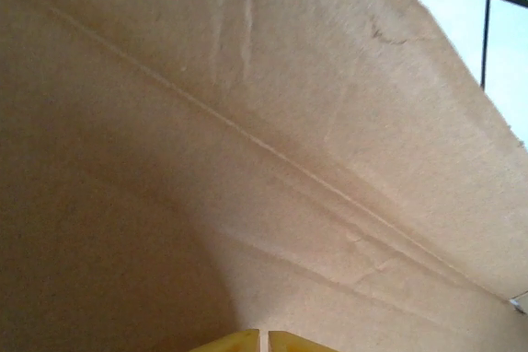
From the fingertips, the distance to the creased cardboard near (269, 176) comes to 0.046 m.
